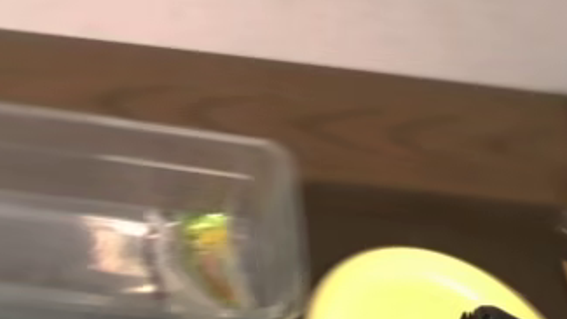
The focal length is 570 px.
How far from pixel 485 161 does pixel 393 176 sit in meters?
0.107

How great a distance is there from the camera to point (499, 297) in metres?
0.443

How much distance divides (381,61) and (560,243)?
251 mm

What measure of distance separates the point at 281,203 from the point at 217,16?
0.961 ft

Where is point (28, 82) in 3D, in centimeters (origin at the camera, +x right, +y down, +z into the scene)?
(-24.3, -7.3, 51.0)

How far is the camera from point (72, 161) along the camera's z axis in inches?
14.97

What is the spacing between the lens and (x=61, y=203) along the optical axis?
1.348ft

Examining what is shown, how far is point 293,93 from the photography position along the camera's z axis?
23.30 inches

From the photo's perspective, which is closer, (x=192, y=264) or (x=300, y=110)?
(x=192, y=264)

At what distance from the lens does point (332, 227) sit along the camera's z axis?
0.473m

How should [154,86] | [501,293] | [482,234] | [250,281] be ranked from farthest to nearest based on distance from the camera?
[154,86] → [482,234] → [501,293] → [250,281]

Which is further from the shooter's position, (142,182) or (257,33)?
(257,33)

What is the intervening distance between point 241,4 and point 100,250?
0.969 ft

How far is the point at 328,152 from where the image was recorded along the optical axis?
541 mm

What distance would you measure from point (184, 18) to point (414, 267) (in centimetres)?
32.8

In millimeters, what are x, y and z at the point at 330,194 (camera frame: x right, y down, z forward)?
(38, 29, 495)

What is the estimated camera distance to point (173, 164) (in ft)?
1.271

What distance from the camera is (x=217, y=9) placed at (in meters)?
0.572

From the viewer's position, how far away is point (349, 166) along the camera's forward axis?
0.534 meters

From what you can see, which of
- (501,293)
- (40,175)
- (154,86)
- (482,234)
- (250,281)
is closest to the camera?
(250,281)

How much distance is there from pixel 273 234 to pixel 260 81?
0.897 ft

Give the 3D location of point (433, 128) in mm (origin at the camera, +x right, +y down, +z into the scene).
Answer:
(149, -33, 603)

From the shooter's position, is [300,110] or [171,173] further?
[300,110]
